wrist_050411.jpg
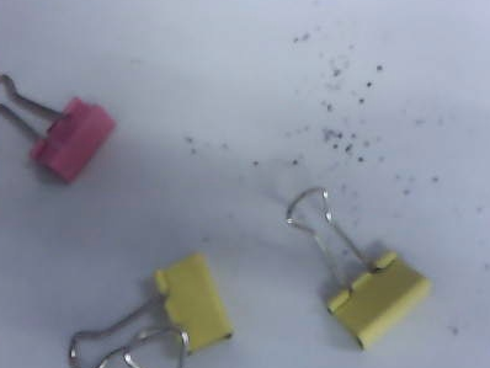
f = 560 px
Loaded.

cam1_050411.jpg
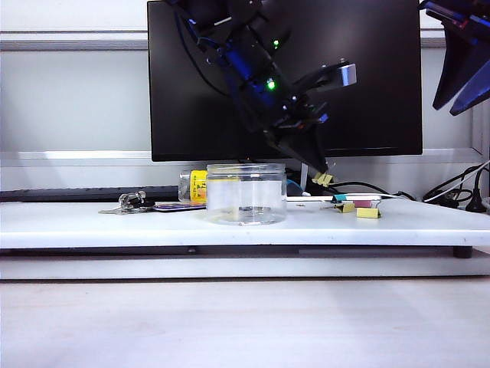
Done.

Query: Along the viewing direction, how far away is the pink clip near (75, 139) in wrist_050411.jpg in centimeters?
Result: About 18.1 centimetres from the camera.
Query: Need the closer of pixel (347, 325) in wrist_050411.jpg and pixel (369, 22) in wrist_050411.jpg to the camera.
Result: Pixel (347, 325) in wrist_050411.jpg is closer.
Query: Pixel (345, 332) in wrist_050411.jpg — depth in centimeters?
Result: Depth: 16.2 centimetres.
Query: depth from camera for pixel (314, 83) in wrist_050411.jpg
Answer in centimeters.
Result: Approximately 19.1 centimetres.
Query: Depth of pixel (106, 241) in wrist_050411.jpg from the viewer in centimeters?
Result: It's roughly 17.7 centimetres from the lens.
